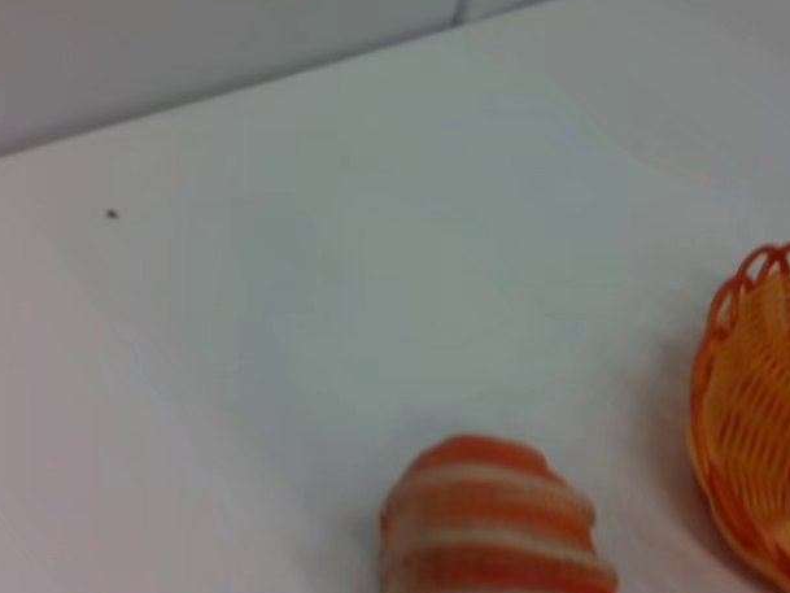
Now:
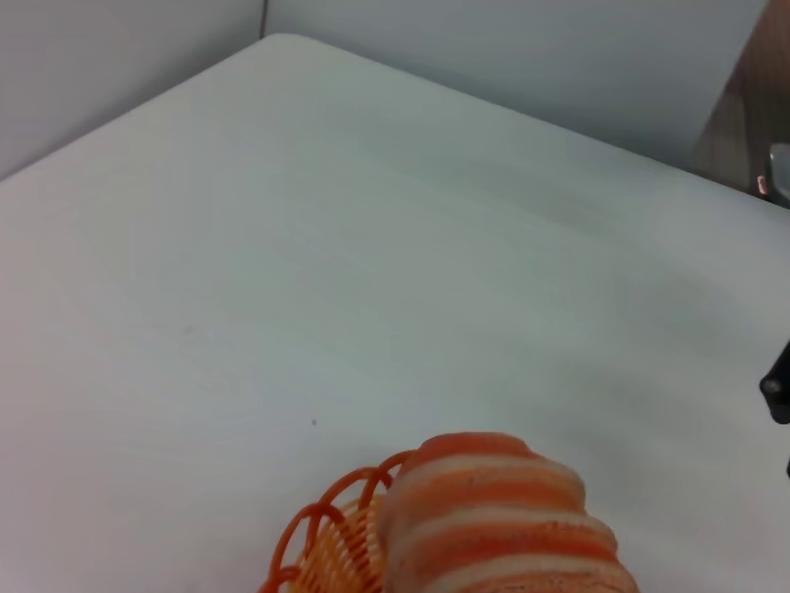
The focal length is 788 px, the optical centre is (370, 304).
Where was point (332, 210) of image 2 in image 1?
[769, 90]
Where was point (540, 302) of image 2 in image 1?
out of view
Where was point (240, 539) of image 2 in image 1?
[674, 287]
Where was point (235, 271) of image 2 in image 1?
[677, 113]
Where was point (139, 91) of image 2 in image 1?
out of view
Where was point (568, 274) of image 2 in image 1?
out of view
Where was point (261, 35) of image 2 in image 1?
out of view
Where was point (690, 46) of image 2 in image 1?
out of view
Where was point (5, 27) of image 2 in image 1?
out of view
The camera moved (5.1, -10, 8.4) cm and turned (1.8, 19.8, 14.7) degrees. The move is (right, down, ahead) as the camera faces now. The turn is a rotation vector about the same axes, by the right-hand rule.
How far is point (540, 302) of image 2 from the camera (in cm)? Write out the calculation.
In image 1: out of view, so can't triangulate
Depth by eye ~ 45.3 cm
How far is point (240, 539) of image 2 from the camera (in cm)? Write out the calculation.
In image 1: (674, 287)
Lens distortion: small
Without the rotation = (674, 287) rotated by (-1.8, -19.8, -14.7) degrees = (380, 274)
Parallax in y = 274 - 539 = -265 px
Pixels from centre = 274 - 304 = -30 px
Depth = (focal length * move down - pixels from centre * move ahead) / parallax = (788 * (-10) - (-30) * 8.4) / (-265) = (-7880 - (-252)) / (-265) = -7628 / (-265) = 28.8 cm
